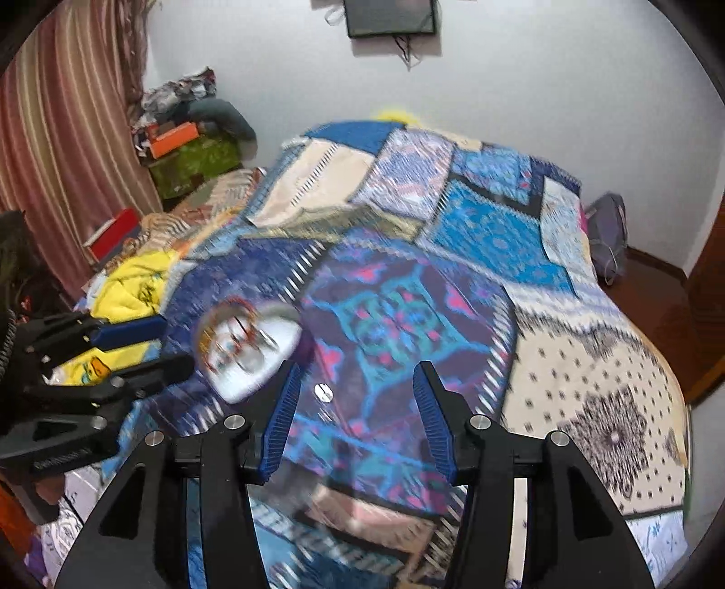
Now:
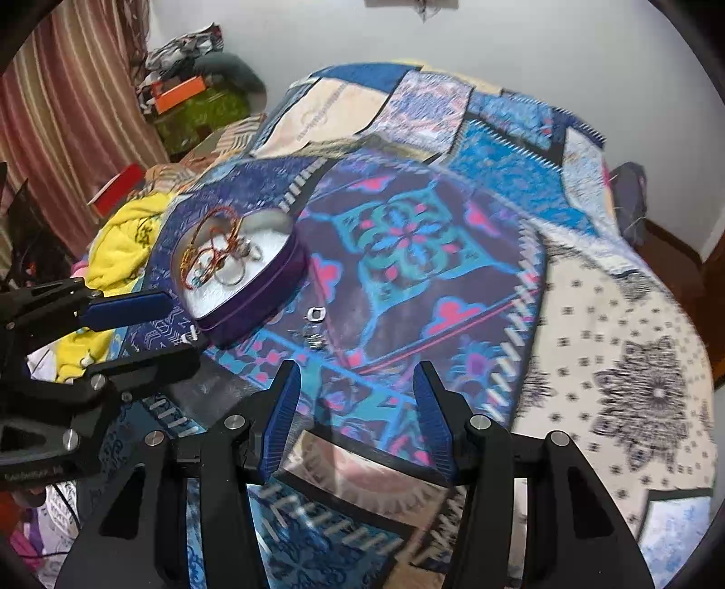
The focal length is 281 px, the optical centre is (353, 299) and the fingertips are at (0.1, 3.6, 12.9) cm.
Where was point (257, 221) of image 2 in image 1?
[268, 311]
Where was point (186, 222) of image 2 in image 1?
[199, 300]
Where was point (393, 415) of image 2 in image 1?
[390, 471]
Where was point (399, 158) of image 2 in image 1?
[389, 238]
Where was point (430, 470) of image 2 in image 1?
[422, 510]
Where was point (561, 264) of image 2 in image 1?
[529, 336]
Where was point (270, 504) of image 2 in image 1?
[298, 543]
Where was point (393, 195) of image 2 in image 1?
[384, 282]
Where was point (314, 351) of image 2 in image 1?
[324, 424]
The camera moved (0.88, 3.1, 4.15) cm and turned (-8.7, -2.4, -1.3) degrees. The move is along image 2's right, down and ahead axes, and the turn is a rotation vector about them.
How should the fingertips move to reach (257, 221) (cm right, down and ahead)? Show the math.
Same point in image 1: (268, 311)
Lens distortion: too large to triangulate
Depth by eye ~ 18.9 cm
Right of the camera ~ -6.9 cm
Down from the camera ~ -5.6 cm
Offset = (right, down, depth) - fingertips = (-6.9, -5.6, 18.9) - (0.1, 3.6, 12.9) = (-7.0, -9.2, 6.0) cm
Between the fingers? no
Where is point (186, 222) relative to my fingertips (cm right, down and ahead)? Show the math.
Same point in image 1: (199, 300)
Lens distortion: too large to triangulate
Depth by eye ~ 23.5 cm
Right of the camera ~ -16.5 cm
Down from the camera ~ -7.7 cm
Offset = (right, down, depth) - fingertips = (-16.5, -7.7, 23.5) - (0.1, 3.6, 12.9) = (-16.6, -11.3, 10.6) cm
Between the fingers? no
